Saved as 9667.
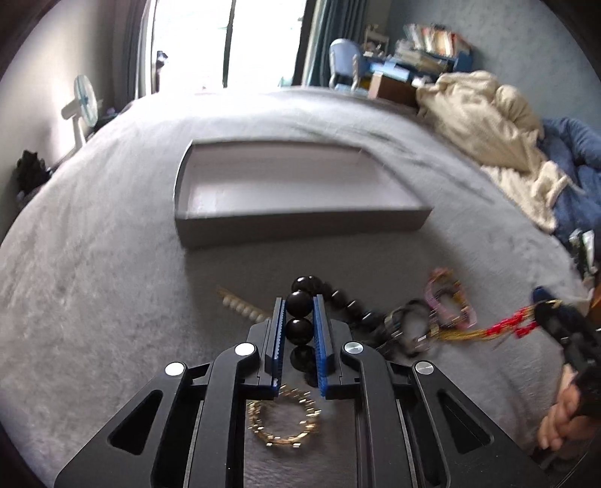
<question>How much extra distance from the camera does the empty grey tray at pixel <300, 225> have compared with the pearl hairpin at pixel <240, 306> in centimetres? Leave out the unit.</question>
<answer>4.7</answer>
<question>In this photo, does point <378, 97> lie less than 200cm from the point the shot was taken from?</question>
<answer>Yes.</answer>
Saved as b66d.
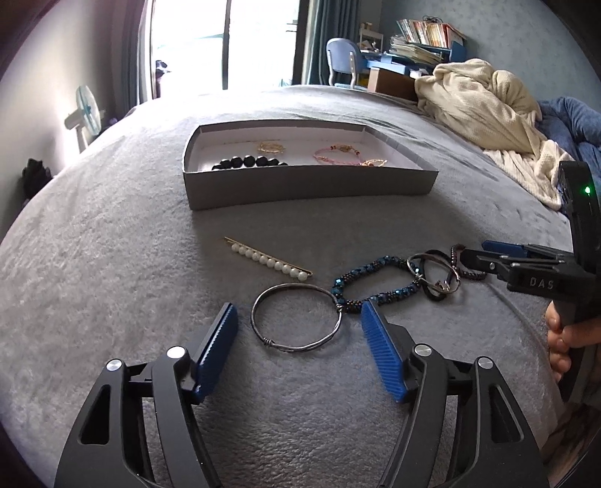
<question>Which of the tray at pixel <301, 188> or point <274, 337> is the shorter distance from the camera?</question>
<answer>point <274, 337></answer>
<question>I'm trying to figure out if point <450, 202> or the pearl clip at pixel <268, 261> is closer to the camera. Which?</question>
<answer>pearl clip at pixel <268, 261></answer>
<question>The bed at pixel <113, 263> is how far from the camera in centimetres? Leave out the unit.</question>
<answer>13.0</answer>
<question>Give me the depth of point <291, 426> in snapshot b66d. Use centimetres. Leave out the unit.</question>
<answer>7.4</answer>
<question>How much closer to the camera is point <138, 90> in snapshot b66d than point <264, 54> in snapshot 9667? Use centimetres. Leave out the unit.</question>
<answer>43.0</answer>
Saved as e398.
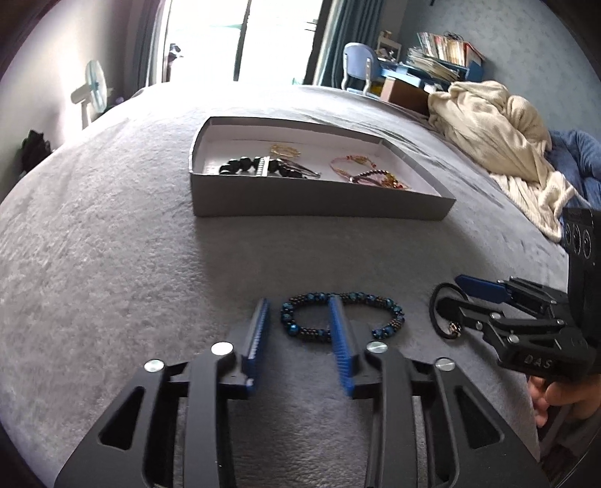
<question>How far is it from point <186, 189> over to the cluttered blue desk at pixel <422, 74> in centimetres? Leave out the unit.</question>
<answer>162.3</answer>
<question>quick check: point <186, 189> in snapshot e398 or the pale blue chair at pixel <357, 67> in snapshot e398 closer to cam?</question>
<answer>point <186, 189> in snapshot e398</answer>
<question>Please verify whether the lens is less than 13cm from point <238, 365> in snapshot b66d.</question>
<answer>Yes.</answer>
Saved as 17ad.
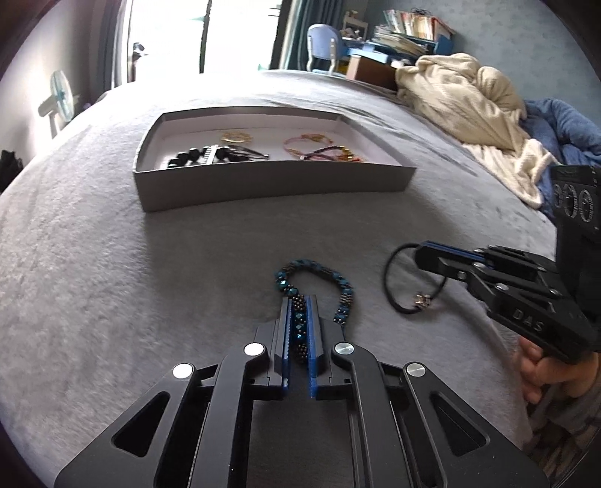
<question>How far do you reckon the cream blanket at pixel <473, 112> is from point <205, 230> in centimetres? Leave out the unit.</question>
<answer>108.0</answer>
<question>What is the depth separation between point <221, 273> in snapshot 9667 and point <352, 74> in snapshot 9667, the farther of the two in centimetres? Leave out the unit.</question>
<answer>95.2</answer>
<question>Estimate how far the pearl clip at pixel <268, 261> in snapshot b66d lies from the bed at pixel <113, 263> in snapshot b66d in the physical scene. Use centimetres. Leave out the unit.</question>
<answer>12.0</answer>
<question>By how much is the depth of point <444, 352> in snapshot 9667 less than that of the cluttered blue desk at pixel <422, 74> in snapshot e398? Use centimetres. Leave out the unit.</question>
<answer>87.3</answer>
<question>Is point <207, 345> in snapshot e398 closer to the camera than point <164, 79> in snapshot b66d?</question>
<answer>Yes.</answer>
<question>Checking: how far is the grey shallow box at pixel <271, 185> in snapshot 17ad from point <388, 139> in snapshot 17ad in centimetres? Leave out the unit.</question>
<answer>34.0</answer>
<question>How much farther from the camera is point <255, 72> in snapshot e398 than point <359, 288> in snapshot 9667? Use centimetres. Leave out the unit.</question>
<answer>183.3</answer>
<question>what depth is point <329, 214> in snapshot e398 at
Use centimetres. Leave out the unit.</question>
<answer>19.8</answer>
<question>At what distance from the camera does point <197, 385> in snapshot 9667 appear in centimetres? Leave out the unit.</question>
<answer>6.3</answer>
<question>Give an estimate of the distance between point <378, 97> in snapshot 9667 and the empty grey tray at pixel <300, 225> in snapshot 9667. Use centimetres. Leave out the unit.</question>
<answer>122.2</answer>
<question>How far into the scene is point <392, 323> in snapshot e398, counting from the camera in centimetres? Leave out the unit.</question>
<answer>12.7</answer>
